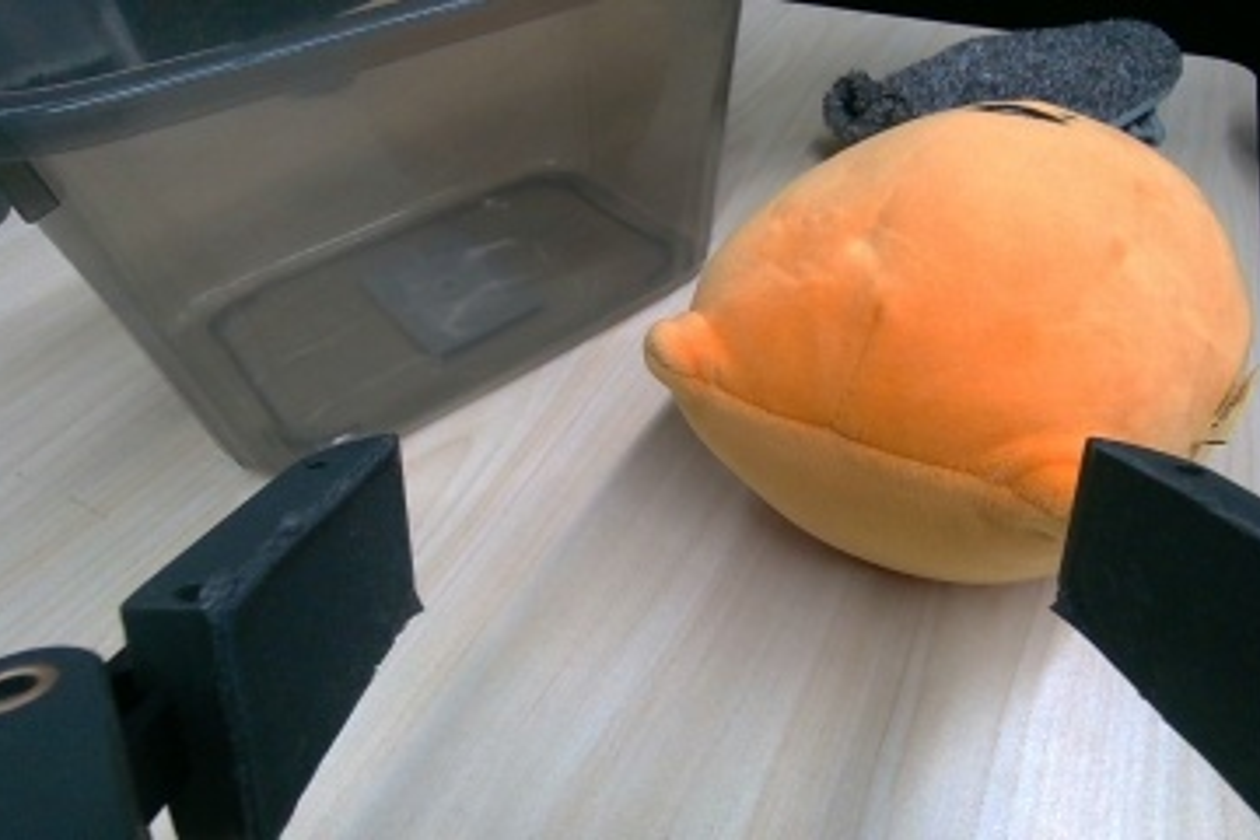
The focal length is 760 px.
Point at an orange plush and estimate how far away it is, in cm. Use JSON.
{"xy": [971, 306], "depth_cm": 14.9}
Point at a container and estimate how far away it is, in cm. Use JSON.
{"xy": [365, 194], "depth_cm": 19.4}
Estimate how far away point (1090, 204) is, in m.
0.16
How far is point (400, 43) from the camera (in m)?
0.17
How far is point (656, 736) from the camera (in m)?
0.18
